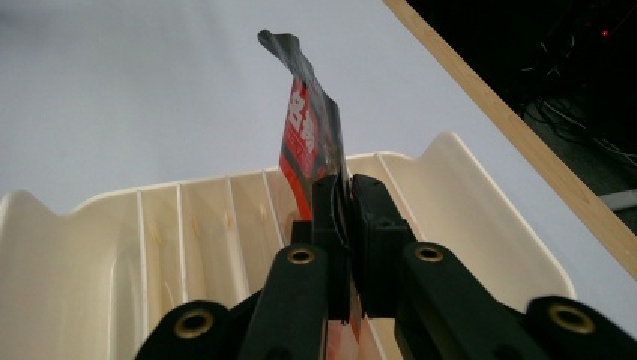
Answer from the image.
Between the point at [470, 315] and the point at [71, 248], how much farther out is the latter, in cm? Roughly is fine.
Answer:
12
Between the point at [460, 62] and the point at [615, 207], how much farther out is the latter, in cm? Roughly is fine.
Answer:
74
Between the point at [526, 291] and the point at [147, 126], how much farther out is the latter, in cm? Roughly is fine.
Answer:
12
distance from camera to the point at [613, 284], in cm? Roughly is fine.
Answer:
27
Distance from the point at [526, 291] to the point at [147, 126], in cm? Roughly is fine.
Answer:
31
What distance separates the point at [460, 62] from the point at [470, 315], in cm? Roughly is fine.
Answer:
51
